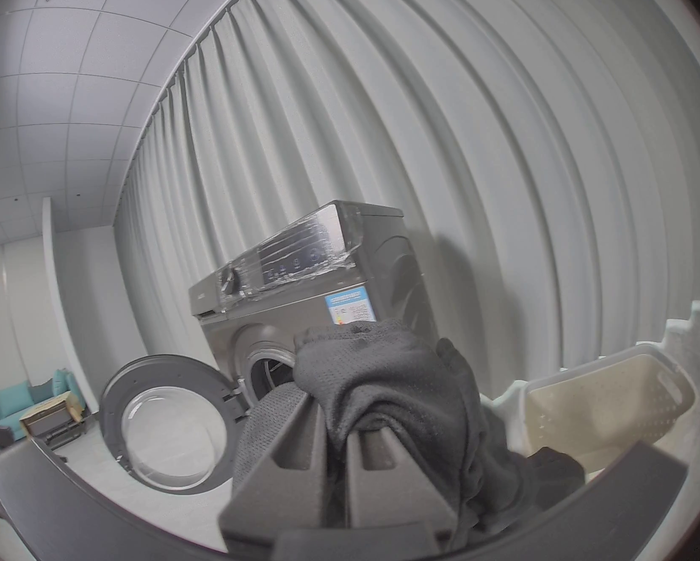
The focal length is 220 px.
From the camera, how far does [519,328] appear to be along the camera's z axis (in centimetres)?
73.4

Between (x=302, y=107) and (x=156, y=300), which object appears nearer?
(x=302, y=107)

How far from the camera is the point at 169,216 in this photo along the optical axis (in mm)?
1449

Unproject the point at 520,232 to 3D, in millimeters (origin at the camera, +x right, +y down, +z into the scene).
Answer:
(583, -155, 635)

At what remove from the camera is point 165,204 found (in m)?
1.462

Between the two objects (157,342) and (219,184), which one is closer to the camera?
(219,184)

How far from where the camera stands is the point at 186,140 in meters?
1.165

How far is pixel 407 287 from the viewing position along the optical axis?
0.464m

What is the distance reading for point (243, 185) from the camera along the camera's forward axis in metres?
1.062

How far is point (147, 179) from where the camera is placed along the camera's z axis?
1608mm

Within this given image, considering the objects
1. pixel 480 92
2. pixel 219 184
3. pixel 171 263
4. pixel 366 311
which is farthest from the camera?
pixel 171 263

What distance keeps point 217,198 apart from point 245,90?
0.664 metres

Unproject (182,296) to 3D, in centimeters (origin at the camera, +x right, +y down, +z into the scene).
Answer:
(-143.7, 15.5, 158.1)

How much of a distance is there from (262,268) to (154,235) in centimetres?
225.7

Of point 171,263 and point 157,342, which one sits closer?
point 171,263

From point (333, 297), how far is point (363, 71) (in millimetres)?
958

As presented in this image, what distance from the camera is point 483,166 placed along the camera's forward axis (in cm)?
64.6

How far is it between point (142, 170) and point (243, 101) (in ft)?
6.270

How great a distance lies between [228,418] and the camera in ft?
1.689

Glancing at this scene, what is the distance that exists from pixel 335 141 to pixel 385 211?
21.89 inches

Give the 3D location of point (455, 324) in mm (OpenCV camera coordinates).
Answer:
(415, 174, 820)

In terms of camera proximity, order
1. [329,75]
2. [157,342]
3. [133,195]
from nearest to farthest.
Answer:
[329,75] → [133,195] → [157,342]

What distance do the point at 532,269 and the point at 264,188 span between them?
1211mm
